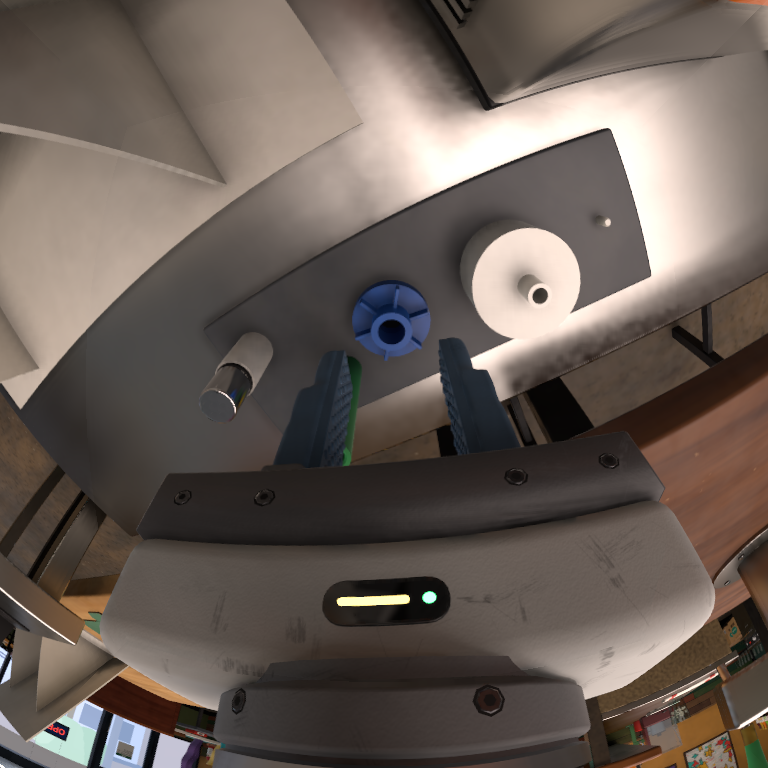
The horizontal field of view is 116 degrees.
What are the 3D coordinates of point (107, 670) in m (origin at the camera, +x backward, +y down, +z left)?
(-0.449, 0.561, 0.542)

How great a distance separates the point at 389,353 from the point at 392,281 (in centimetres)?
4.2

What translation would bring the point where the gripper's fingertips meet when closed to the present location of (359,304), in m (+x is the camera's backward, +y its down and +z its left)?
(-0.036, -0.034, 0.017)

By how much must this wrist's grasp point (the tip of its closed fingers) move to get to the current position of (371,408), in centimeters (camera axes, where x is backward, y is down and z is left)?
(-9.9, 2.5, 1.3)

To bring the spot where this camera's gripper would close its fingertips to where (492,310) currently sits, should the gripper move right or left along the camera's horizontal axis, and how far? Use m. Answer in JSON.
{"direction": "right", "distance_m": 0.049}

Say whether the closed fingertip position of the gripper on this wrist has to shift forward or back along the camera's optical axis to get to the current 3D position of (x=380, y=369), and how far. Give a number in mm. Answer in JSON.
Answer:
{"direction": "forward", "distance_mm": 74}

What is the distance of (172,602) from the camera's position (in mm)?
50

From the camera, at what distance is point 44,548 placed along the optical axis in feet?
2.157

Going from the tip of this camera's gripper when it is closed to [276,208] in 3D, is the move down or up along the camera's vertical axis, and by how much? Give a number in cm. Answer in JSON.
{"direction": "up", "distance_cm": 9.1}

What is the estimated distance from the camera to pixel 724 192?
167mm

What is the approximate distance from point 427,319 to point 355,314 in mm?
40

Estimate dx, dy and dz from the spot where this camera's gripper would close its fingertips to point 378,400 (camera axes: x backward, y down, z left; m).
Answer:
(-0.095, 0.020, 0.008)

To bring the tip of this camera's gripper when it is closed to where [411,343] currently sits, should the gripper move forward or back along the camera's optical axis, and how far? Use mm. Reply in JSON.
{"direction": "forward", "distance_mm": 54}

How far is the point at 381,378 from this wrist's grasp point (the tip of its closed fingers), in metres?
0.077

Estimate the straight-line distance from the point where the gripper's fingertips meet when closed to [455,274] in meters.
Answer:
0.077

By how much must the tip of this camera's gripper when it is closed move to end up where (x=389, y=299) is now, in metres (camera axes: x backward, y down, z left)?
(-0.041, -0.038, 0.001)

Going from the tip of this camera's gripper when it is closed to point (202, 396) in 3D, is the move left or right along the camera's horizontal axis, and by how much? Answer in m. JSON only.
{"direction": "left", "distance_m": 0.093}

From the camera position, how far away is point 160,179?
0.581 feet

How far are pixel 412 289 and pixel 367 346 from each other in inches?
1.67

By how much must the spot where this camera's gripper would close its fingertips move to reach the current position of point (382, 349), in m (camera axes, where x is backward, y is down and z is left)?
(-0.057, -0.012, 0.005)
